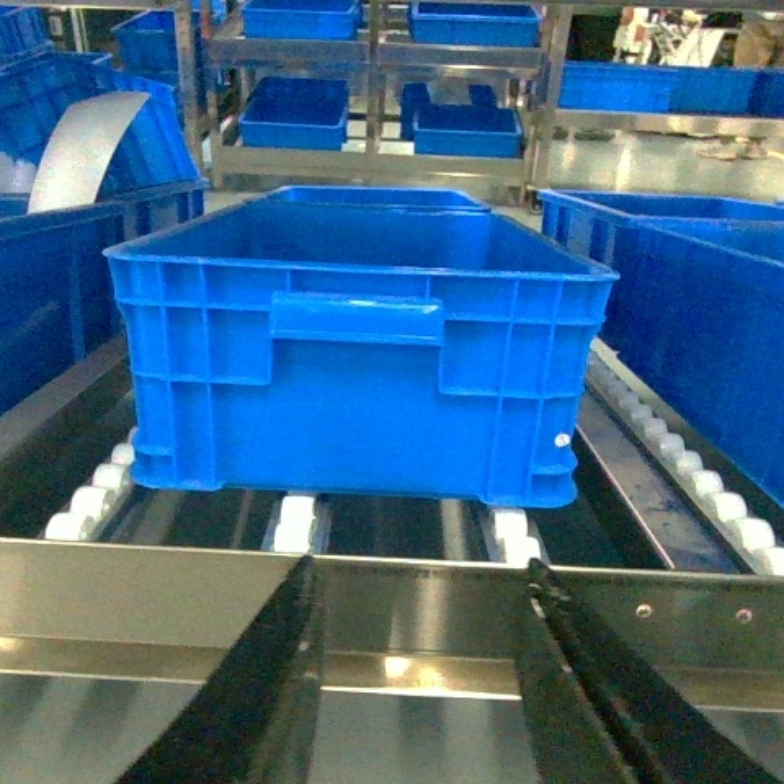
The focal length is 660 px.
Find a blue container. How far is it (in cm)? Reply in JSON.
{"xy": [325, 347], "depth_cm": 41.2}
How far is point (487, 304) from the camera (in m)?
0.395
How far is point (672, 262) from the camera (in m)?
0.659
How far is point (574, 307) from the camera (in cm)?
39.7
